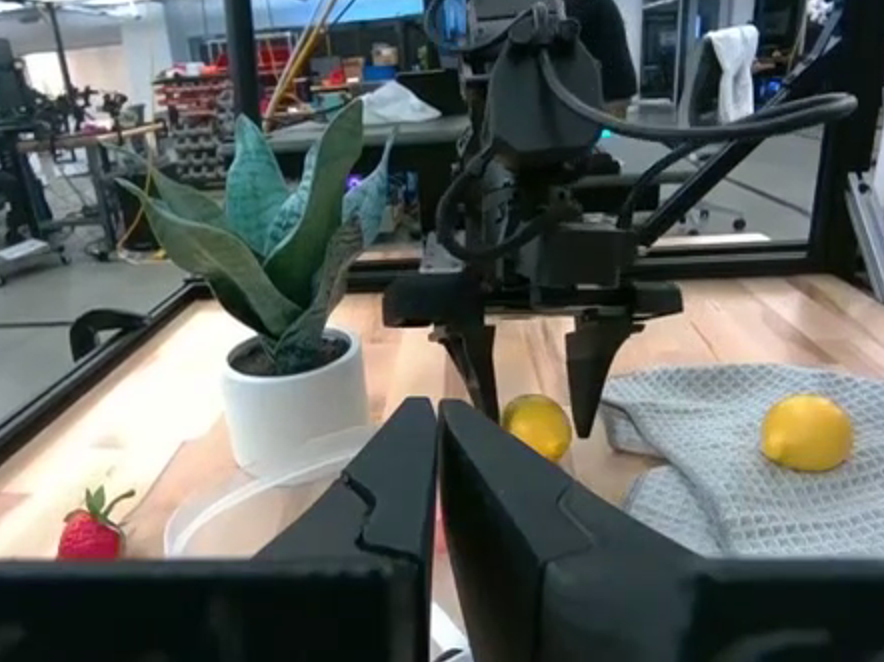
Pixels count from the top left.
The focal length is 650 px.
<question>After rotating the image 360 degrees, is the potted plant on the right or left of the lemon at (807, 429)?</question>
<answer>left</answer>
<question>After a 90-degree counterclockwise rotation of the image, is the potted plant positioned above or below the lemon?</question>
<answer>below</answer>
